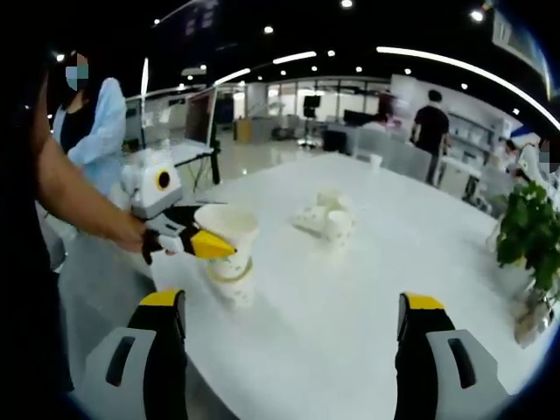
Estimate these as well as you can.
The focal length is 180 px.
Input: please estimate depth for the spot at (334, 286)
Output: 0.322 m
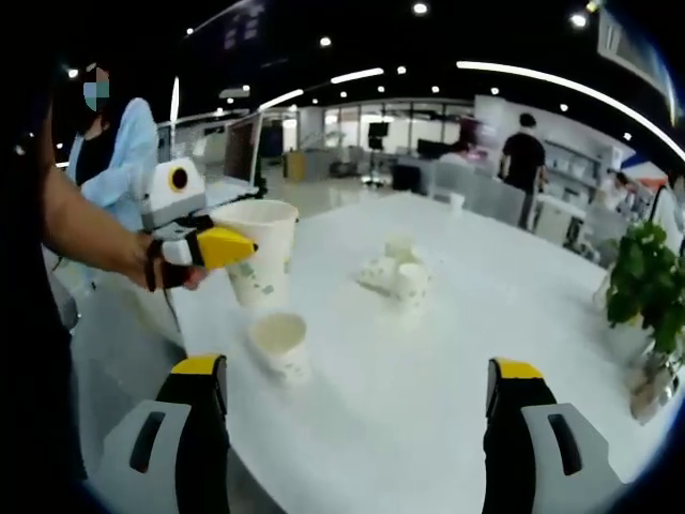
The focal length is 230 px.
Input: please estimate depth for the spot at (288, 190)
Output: 4.600 m
